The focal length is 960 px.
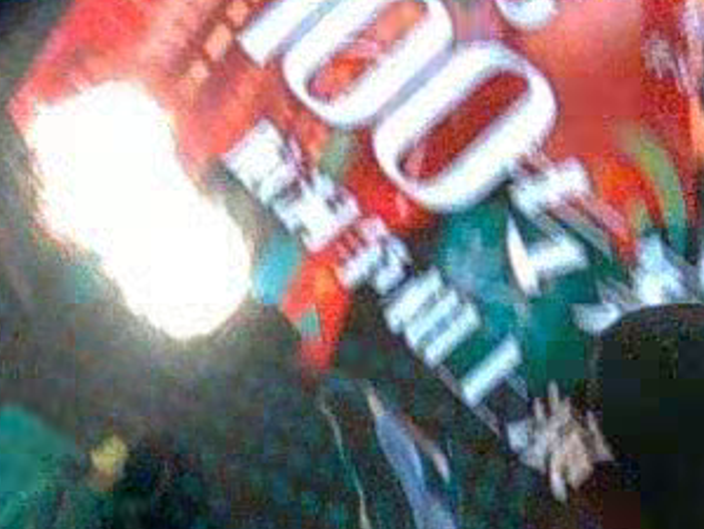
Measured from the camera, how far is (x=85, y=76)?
0.451 ft

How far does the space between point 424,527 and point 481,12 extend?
6.5 cm

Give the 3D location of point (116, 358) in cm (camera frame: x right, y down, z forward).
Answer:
(-3.1, 1.2, 12.2)

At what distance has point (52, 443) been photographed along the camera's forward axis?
12.0 centimetres

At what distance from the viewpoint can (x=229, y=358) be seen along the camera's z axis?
0.390 ft

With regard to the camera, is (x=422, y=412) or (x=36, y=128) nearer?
(x=422, y=412)

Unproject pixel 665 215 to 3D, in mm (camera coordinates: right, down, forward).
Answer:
(35, -6, 113)

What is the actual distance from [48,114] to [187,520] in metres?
0.063

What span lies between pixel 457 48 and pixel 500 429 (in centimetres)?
4.9

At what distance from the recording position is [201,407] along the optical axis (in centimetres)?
11.8

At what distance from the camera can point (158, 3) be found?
14.0 cm

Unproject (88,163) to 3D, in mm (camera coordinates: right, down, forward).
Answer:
(-38, -15, 132)

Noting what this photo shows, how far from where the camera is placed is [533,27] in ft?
0.406

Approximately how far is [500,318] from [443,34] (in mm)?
39

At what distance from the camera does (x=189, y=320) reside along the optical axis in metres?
0.121

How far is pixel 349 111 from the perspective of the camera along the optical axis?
0.125 metres

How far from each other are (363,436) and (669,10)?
2.50 inches

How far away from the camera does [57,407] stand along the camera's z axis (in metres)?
0.122
